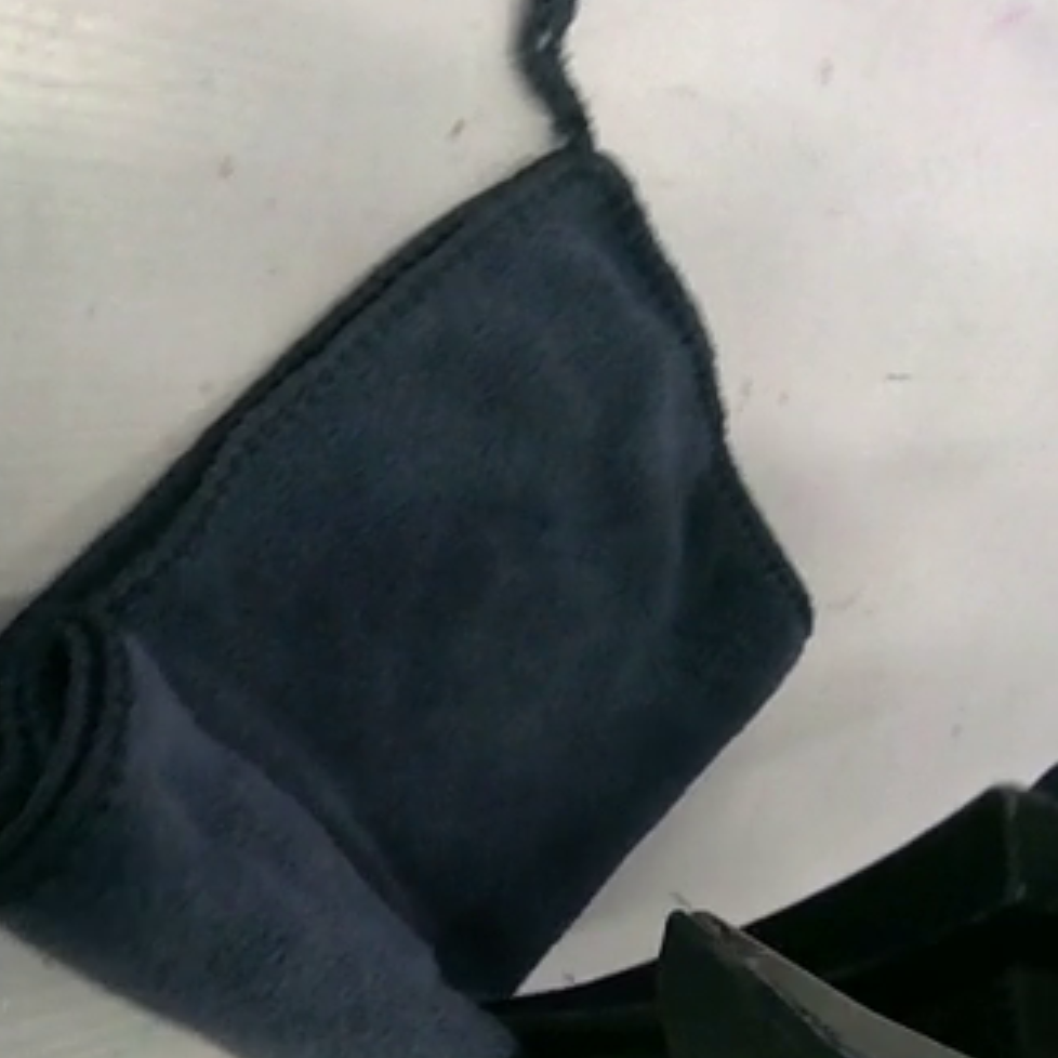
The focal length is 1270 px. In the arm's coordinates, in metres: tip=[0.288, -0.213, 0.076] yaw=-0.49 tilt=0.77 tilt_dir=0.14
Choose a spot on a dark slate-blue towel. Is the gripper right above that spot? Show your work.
Dark slate-blue towel: pixel (296, 767)
Going straight down, the gripper lands at: (166, 817)
Gap right in the image: about 0.037 m
Gap up in the image: about -0.012 m, after correcting for the viewing angle (in raw pixels, the point is above the landing spot)
Image right, in the arm's axes = (cos(yaw), sin(yaw)) = (cos(-0.49), sin(-0.49)) = (0.882, -0.471)
Image up, in the arm's axes = (-sin(yaw), cos(yaw)) = (0.471, 0.882)
Move = gap right * image right + gap up * image up = 0.037 * (0.882, -0.471) + (-0.012) * (0.471, 0.882) = (0.027, -0.028) m
Goal = tip + move = (0.288, -0.213) + (0.027, -0.028) = (0.315, -0.241) m
Length of the move = sqrt(0.027^2 + (-0.028)^2) = 0.039 m
Lined up (within 0.02 m)? 0.039 >= 0.02, so no
